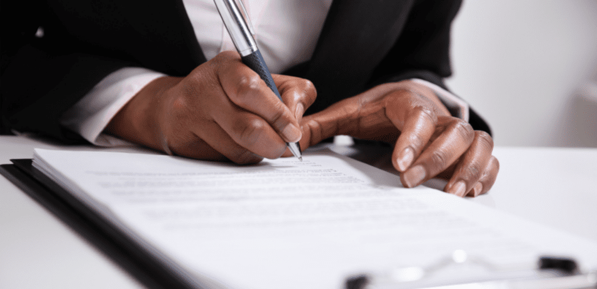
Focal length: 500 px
Prompt: open gripper how much for the white shirt cuff at (x=106, y=105)? Give it in cm.
Response: 7.5

Prompt: At what distance from the camera does the white shirt cuff at (x=106, y=105) appear? Give it in cm.
Response: 40.2

